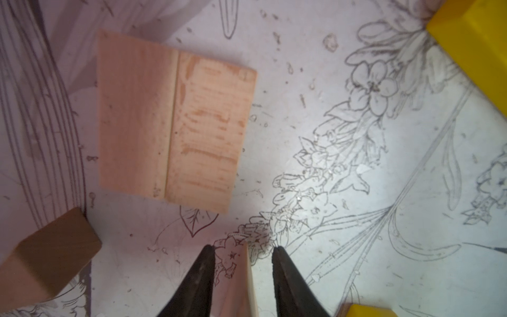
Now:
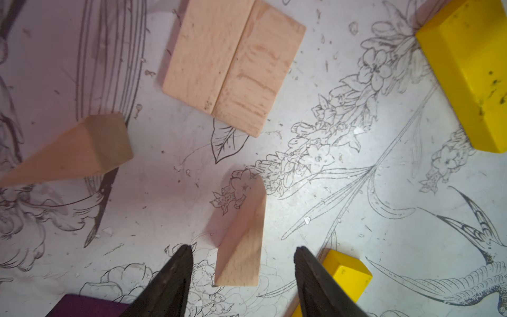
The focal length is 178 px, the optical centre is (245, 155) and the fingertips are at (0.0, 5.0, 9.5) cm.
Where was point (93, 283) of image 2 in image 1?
out of view
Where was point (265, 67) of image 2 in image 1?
[214, 134]
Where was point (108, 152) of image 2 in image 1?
[59, 265]
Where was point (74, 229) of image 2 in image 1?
out of view
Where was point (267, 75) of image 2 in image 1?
[219, 142]
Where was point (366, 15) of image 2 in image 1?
[346, 20]
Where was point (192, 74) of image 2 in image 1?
[127, 162]
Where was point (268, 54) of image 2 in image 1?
[214, 117]
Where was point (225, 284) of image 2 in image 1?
out of view
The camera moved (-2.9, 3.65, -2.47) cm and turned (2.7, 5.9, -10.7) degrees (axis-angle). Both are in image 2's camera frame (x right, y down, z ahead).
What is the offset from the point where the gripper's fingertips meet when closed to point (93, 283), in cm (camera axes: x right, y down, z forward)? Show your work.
Match in image 1: out of view, so can't triangulate
Estimated depth ≈ 14.3 cm
Right of the camera ≈ -12.2 cm
Down from the camera ≈ 9.7 cm
From the fingertips = (right, down, depth) − fingertips = (-12.2, 9.7, 14.3) − (0.0, 5.0, 9.5) = (-12.2, 4.7, 4.8) cm
Between the fingers? no
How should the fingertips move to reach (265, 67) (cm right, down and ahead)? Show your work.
Match in image 1: (214, 134)
Lens distortion: small
With the camera's turn undone = (214, 134) rotated by (-2.7, -5.9, 10.7) degrees = (199, 135)
Parallax in y = 135 − 67 = 68 px
Pixels from centre = 135 − 155 = -20 px
Depth = (focal length × move down − pixels from centre × move ahead) / parallax = (178 × 3.65 − (-20) × (-2.47)) / 68 = (649.7 − 49.4) / 68 = 600.3 / 68 = 8.8 cm
Right of the camera ≈ 1.0 cm
Down from the camera ≈ -4.1 cm
From the fingertips = (right, down, depth) − fingertips = (1.0, -4.1, 8.8) − (0.0, 5.0, 9.5) = (1.0, -9.1, -0.7) cm
Between the fingers? no
